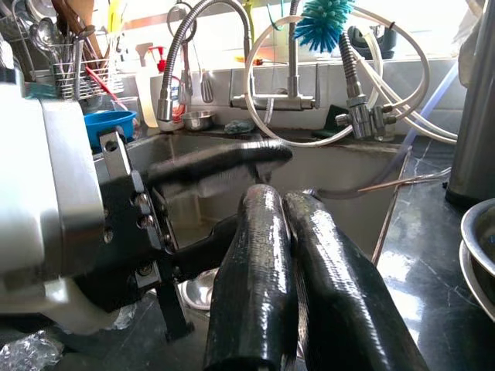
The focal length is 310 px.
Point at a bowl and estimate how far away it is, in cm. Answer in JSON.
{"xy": [199, 120], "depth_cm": 71.0}
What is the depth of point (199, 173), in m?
0.151
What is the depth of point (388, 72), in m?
0.524
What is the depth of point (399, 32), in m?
0.386
